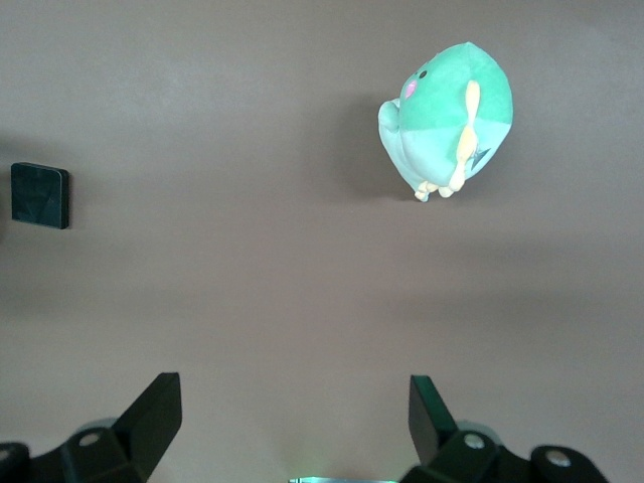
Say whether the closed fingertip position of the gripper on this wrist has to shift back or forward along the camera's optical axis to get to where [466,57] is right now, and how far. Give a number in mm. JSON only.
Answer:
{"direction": "forward", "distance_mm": 175}

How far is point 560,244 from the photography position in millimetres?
529

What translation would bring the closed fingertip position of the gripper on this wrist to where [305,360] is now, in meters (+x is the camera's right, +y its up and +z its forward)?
(-0.018, -0.118, 0.425)

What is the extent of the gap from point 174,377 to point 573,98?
55.8 cm

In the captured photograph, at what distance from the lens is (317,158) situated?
0.523 m

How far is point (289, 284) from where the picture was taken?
1.851 feet

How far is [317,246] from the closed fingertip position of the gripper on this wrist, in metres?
0.390

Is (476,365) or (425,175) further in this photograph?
(476,365)

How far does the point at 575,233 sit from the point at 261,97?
1.510 feet

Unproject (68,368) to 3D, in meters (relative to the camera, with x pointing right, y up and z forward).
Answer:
(-0.408, -0.201, 0.615)

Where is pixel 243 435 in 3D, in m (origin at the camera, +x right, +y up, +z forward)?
(-0.132, -0.310, 0.625)

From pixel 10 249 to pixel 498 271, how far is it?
2.338ft

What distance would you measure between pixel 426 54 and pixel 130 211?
1.487ft

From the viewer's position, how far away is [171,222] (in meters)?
0.553

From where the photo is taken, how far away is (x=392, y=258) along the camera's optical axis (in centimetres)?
54.7

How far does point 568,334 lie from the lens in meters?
0.556

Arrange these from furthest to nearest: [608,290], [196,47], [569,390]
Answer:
[569,390] > [608,290] > [196,47]

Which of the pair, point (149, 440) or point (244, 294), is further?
point (244, 294)

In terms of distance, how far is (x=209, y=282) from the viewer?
1.869ft

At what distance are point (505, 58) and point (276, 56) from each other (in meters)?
0.289

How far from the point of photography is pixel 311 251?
55.1cm

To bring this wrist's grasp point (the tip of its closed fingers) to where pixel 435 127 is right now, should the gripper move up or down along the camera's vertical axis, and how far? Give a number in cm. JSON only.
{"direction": "up", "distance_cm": 16.3}

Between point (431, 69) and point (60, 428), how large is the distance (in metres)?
0.766

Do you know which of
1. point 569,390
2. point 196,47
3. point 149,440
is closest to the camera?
point 149,440

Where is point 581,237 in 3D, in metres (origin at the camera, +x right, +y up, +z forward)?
(0.349, 0.007, 0.526)

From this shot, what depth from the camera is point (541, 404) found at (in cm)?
58.2

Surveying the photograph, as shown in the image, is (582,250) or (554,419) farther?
(554,419)
